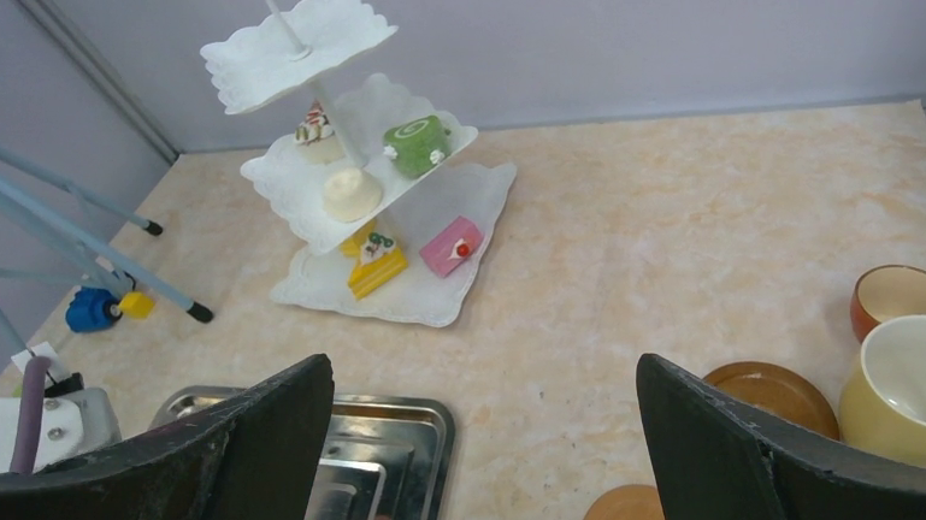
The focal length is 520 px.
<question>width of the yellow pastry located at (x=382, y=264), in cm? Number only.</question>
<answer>4.6</answer>
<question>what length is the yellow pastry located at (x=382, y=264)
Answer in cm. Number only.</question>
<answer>6.5</answer>
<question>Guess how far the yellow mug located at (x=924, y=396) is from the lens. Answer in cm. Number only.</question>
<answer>38.4</answer>
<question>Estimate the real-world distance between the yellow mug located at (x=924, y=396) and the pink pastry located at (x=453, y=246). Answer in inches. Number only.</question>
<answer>17.0</answer>
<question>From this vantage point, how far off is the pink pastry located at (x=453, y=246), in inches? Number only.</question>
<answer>22.6</answer>
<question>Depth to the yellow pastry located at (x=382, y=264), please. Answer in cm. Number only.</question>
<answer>59.0</answer>
